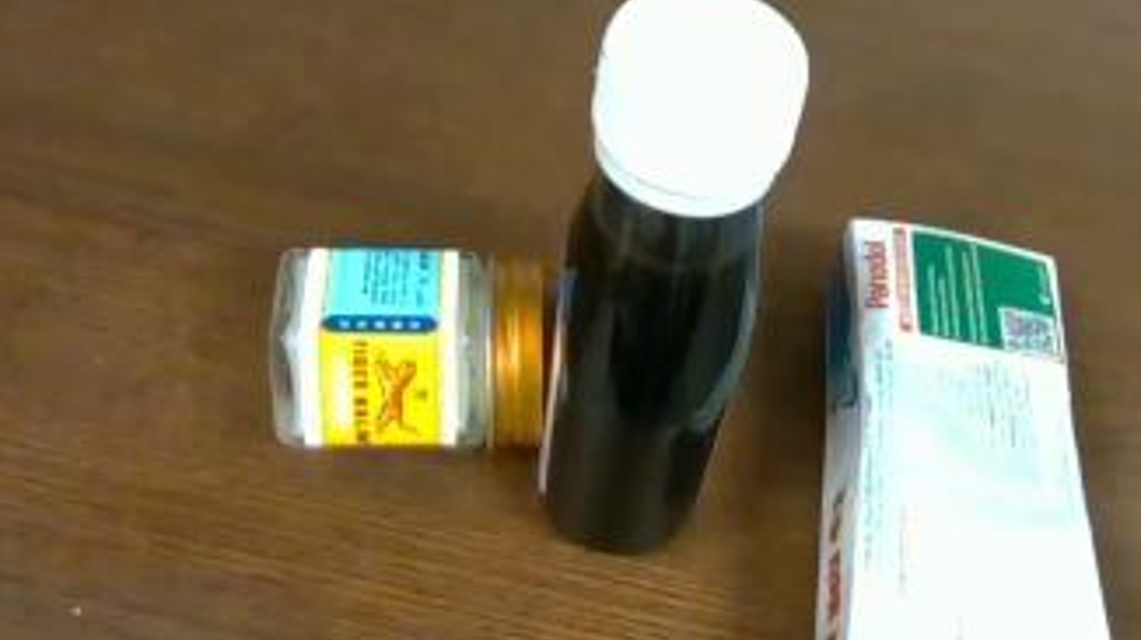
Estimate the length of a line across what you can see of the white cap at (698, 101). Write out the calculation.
True size: about 3.0 cm
Opposite edges: (596, 84), (800, 118)
Size in the image = sqrt((800 - 596)^2 + (118 - 84)^2) = 207 px
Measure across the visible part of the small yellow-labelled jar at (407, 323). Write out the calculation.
True size: about 3.8 cm
Opposite edges: (407, 250), (407, 445)
Size in the image = 445 - 250 = 195 px
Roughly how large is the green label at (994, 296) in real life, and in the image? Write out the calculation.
True size: about 3.5 cm
Opposite edges: (916, 281), (1060, 309)
Size in the image = sqrt((1060 - 916)^2 + (309 - 281)^2) = 147 px
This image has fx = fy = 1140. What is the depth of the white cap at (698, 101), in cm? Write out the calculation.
Distance = focal length * true size / size in the image = 1140 * 3.0 / 207 = 16.5 cm
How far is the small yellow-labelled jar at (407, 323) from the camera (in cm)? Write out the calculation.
Distance = focal length * true size / size in the image = 1140 * 3.8 / 195 = 22.2 cm
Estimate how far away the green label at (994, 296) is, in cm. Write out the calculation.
Distance = focal length * true size / size in the image = 1140 * 3.5 / 147 = 27.1 cm
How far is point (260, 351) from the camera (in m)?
0.25
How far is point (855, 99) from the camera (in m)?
0.34
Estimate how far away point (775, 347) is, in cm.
27.6
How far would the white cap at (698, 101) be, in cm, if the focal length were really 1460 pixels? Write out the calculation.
Distance = focal length * true size / size in the image = 1460 * 3.0 / 207 = 21.2 cm
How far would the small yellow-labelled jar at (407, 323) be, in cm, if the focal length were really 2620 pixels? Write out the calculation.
Distance = focal length * true size / size in the image = 2620 * 3.8 / 195 = 51.1 cm
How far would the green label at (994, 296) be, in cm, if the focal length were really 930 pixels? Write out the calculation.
Distance = focal length * true size / size in the image = 930 * 3.5 / 147 = 22.1 cm
